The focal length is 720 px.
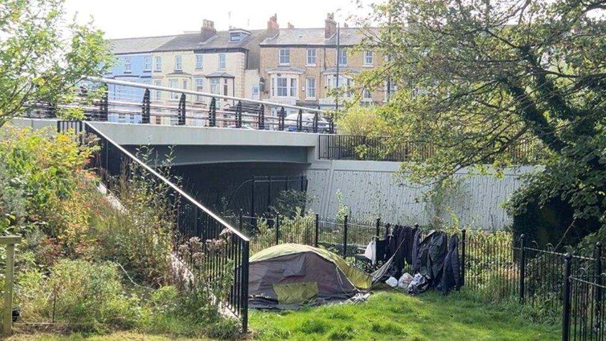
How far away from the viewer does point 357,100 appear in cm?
1789

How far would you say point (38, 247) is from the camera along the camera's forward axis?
9.65 metres

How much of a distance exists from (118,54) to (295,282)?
6291 cm

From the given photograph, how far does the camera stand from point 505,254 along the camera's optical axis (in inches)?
607

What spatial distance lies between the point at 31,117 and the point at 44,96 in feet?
19.3

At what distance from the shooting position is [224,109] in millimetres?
25531

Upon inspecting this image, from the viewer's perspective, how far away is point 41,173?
30.0 feet

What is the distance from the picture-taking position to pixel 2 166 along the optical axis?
8711 millimetres

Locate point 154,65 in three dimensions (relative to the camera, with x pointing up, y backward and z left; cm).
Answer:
(1035, -7138, 1460)

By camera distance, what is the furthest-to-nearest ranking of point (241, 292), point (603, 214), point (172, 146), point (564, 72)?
1. point (172, 146)
2. point (564, 72)
3. point (603, 214)
4. point (241, 292)

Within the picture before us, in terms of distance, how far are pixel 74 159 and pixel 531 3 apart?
9315mm

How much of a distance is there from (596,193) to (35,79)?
981 centimetres

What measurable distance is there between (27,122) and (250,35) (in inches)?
2317

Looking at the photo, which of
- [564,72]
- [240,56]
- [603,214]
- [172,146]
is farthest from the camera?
[240,56]

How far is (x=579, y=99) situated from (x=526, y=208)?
2730mm

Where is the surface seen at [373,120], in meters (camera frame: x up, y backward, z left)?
(2.30, -33.09, -3.22)

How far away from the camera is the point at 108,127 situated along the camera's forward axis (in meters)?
16.8

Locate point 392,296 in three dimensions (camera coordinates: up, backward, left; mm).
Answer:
(-2344, -13461, -1669)

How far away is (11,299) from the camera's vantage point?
7598 millimetres

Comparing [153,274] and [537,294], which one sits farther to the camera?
[537,294]

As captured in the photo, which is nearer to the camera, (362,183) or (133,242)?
(133,242)

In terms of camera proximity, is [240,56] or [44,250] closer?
[44,250]

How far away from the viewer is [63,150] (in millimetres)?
10219
